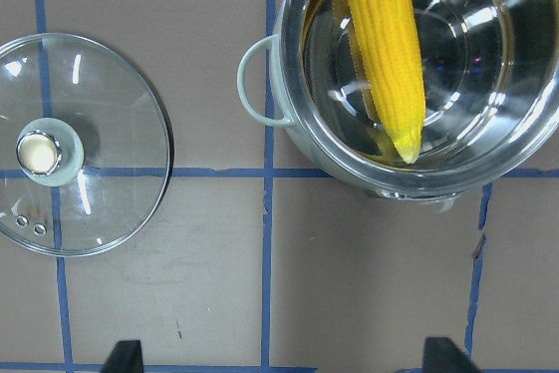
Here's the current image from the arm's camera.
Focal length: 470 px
[INFO] gripper translation to the corn at x=385, y=25: Right: 0.097 metres / up: 0.165 metres / forward: 0.273 metres.
[INFO] gripper translation to the lid at x=62, y=134: Left: 0.206 metres / up: 0.076 metres / forward: 0.328 metres.
